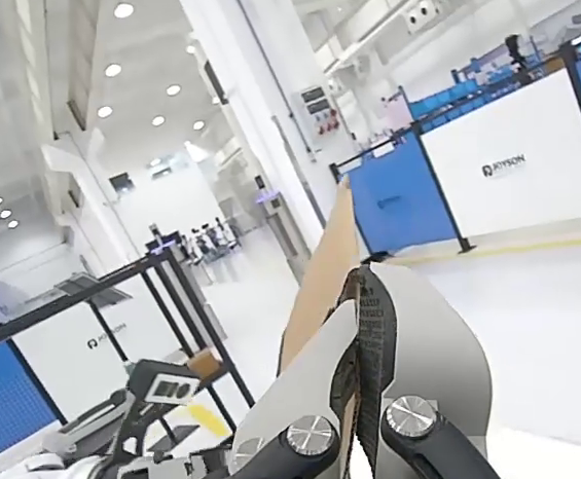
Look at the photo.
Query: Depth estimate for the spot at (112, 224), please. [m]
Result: 5.483
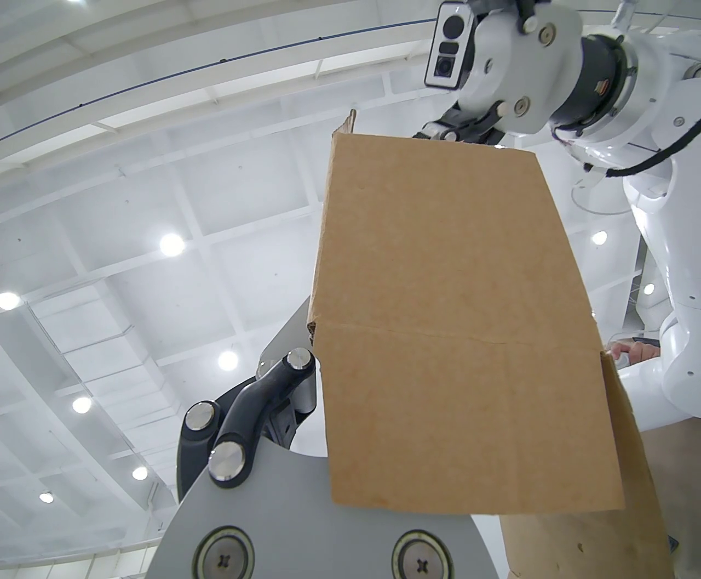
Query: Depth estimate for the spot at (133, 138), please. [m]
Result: 2.516
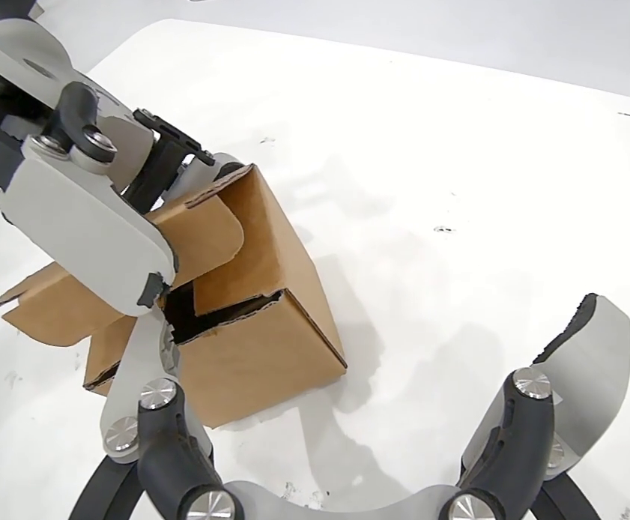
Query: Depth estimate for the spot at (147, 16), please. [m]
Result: 2.518
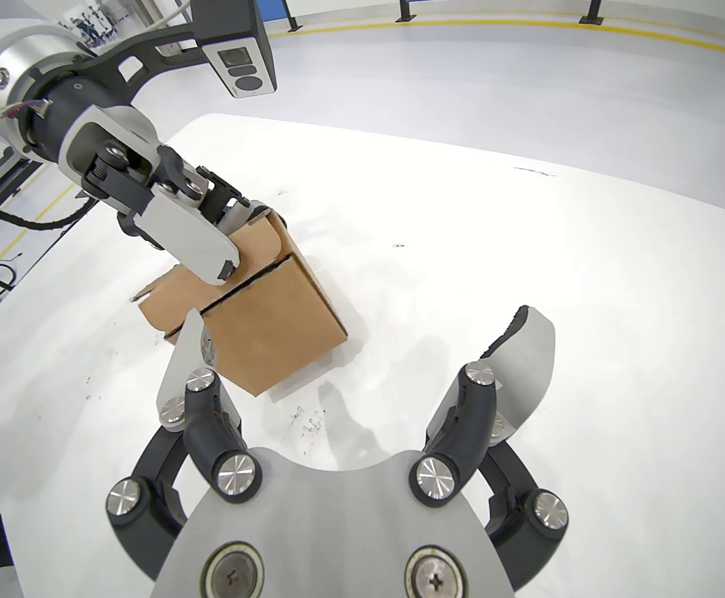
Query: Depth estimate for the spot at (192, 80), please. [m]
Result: 2.939
